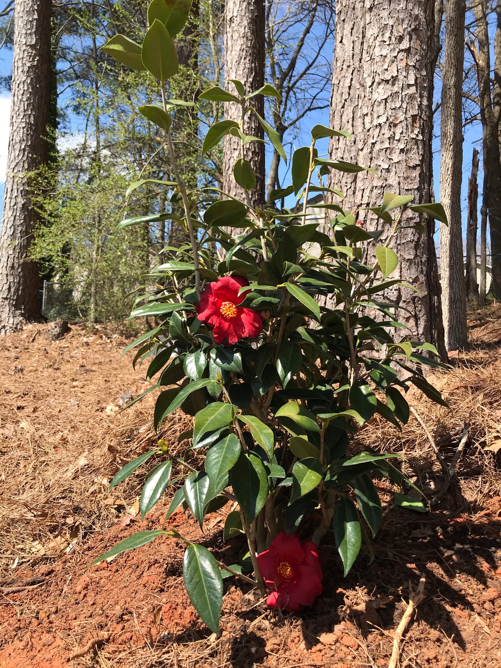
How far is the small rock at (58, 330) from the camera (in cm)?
570.7
